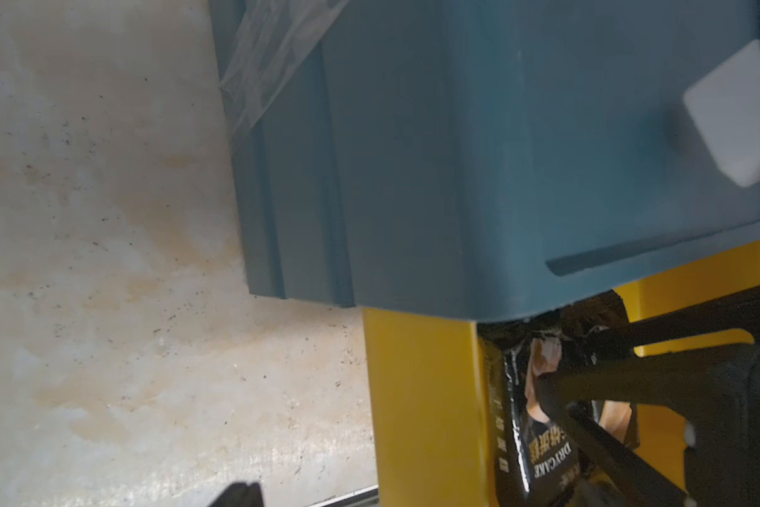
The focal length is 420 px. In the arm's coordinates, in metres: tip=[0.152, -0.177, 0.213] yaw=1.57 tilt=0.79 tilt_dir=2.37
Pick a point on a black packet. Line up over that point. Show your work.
Black packet: pixel (541, 463)
Going straight down, the gripper lands at: (212, 351)
Gap right in the picture ≈ 0.094 m
Gap up in the picture ≈ -0.028 m
Picture right, in the arm's axes = (cos(yaw), sin(yaw)) = (cos(1.57), sin(1.57)) = (0.001, 1.000)
Picture up, in the arm's axes = (-sin(yaw), cos(yaw)) = (-1.000, 0.001)
Move = gap right × picture right + gap up × picture up = 0.094 × (0.001, 1.000) + (-0.028) × (-1.000, 0.001) = (0.028, 0.094) m
New position = tip + move = (0.152, -0.177) + (0.028, 0.094) = (0.180, -0.083) m
Length of the move = √(0.028² + 0.094²) = 0.098 m
Lined up to begin with (within 0.02 m)? 0.098 ≥ 0.02, so no
